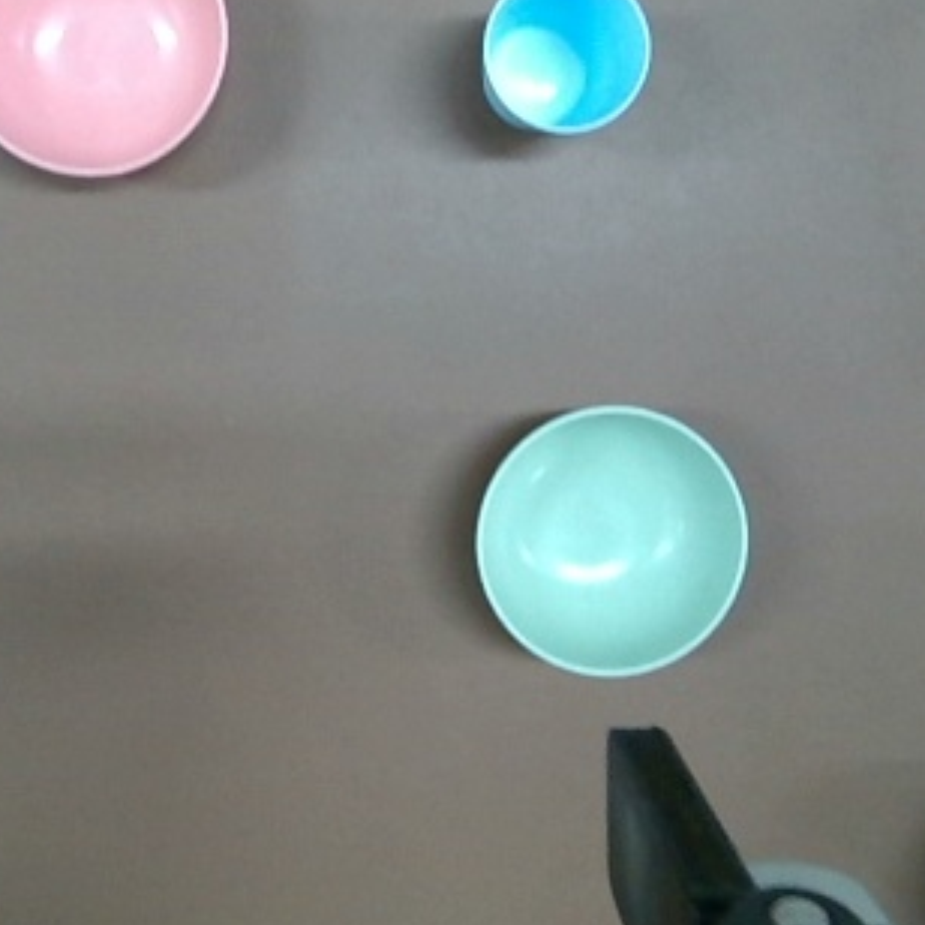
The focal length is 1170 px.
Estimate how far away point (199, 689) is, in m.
0.63
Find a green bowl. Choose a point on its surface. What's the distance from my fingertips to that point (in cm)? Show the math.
Where the fingertips would meet: pixel (270, 746), depth ~ 16.4 cm
Green bowl: pixel (611, 542), depth ~ 61.2 cm
Ahead = object depth - fingertip depth = 61.2 - 16.4 = 44.8 cm
Right of the fingertips ~ 15.0 cm
Down from the fingertips ~ 5.6 cm
Straight-line distance = sqrt(ahead**2 + right**2 + down**2) = sqrt(44.8**2 + 15.0**2 + 5.6**2) = 47.6 cm
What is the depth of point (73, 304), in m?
0.62
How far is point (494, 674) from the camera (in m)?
0.63
